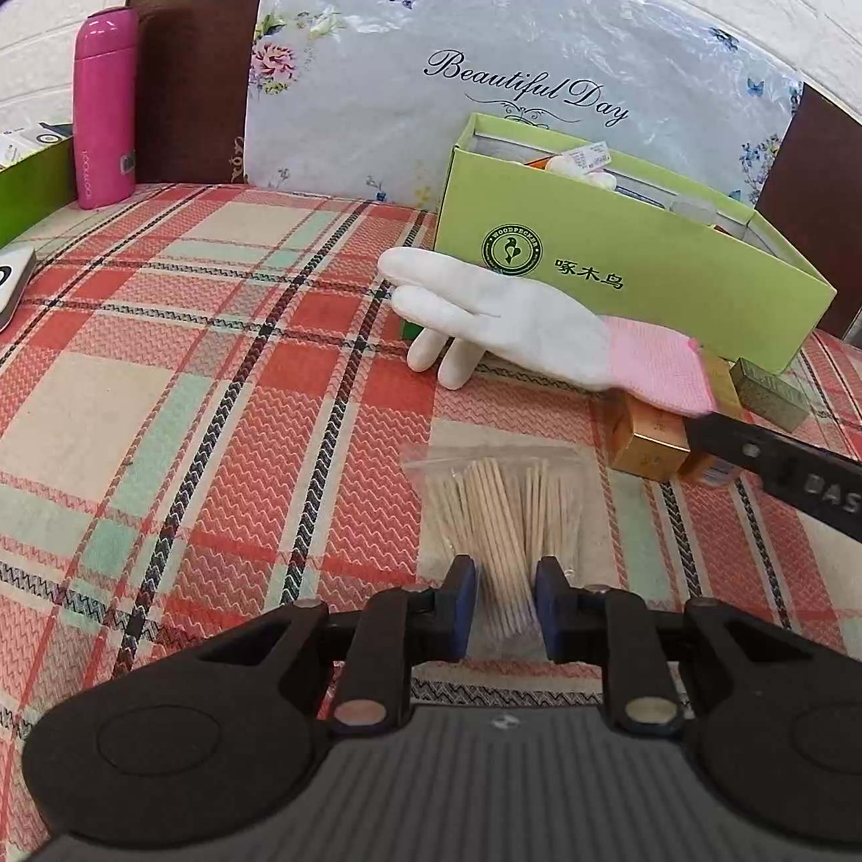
The gold box has a width of 4.2 centimetres.
